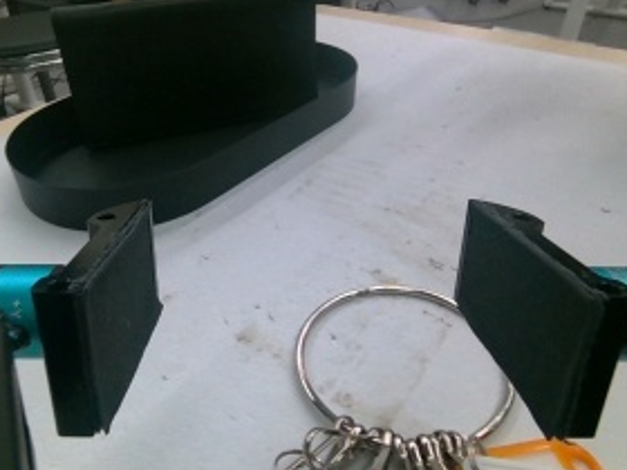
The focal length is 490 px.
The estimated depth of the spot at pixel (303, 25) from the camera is 14.6 inches.
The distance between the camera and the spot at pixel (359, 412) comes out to 7.5 inches.
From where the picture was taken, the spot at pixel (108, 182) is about 12.4 inches away.
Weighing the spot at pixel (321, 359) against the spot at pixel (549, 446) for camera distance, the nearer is the spot at pixel (549, 446).
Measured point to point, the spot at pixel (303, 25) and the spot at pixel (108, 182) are 7.4 inches apart.
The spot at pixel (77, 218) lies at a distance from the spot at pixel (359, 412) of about 7.4 inches.
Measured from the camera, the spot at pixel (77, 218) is 10.6 inches away.
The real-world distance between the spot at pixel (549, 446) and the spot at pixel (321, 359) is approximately 3.5 inches.
